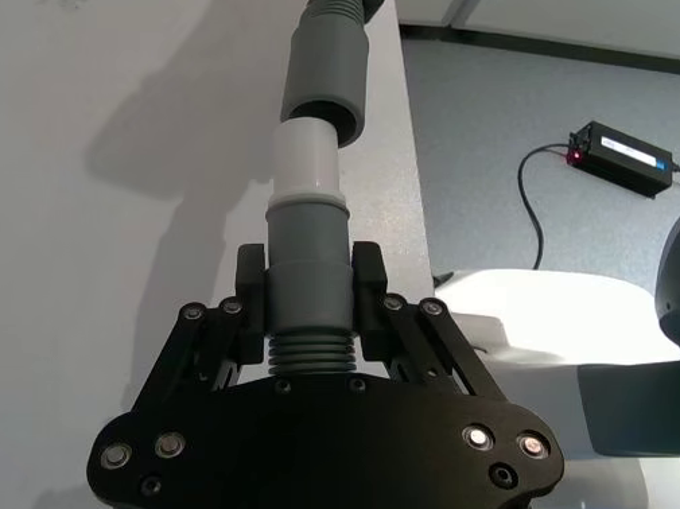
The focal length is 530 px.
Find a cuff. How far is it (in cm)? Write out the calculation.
Position in the image: (327, 78)
Edge pixels: (289, 65), (367, 78)
Span in pixels = sqrt((367 - 289)**2 + (78 - 65)**2) = 79 px
Real span ~ 2.8 cm
Depth = focal length * real span / span in pixels = 530 * 2.8 / 79 = 18.8 cm
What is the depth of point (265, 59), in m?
0.346
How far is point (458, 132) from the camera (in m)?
1.200
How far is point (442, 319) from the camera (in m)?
0.140
